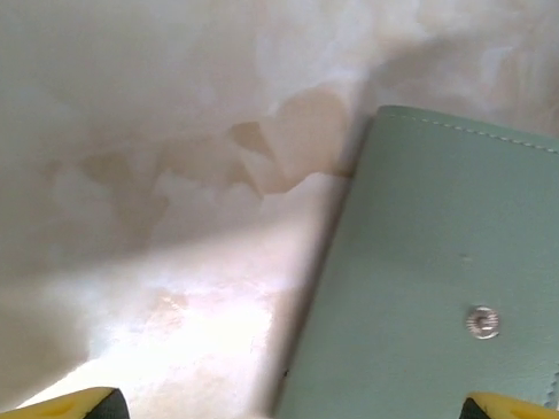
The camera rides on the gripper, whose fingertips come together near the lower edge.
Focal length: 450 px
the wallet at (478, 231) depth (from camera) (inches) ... 5.0
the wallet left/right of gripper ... right
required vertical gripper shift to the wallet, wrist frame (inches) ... up 0.8
